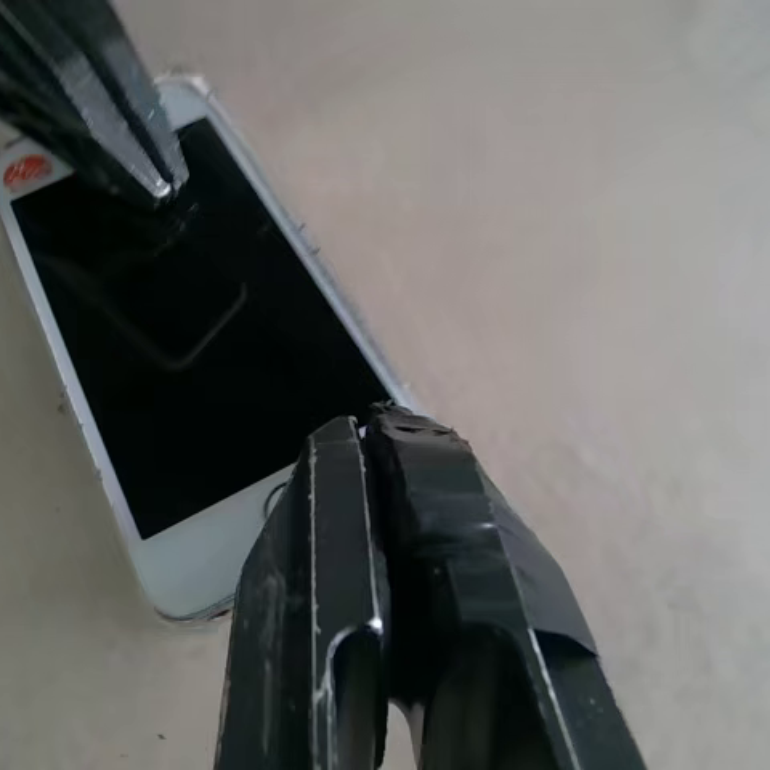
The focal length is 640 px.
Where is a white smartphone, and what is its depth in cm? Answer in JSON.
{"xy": [206, 344], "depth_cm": 13.3}
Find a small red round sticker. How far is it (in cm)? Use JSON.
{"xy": [31, 167], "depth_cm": 15.7}
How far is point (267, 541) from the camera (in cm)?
6.7
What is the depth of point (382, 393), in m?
0.128
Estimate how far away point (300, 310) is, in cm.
13.6
